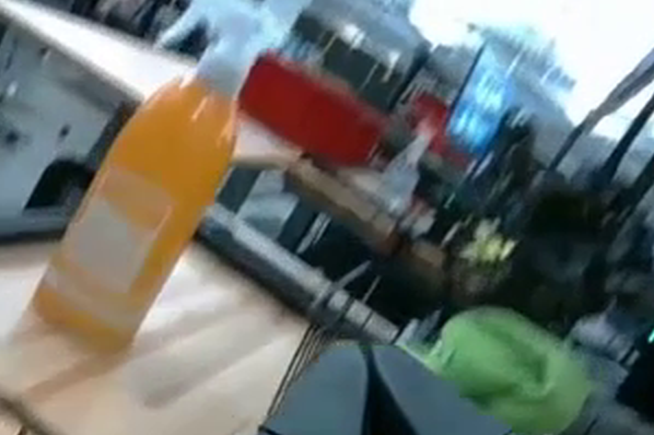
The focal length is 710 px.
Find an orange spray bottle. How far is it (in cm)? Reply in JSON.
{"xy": [149, 197], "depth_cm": 47.1}
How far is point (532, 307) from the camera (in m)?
0.569
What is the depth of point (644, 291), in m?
0.570
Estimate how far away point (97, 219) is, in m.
0.480
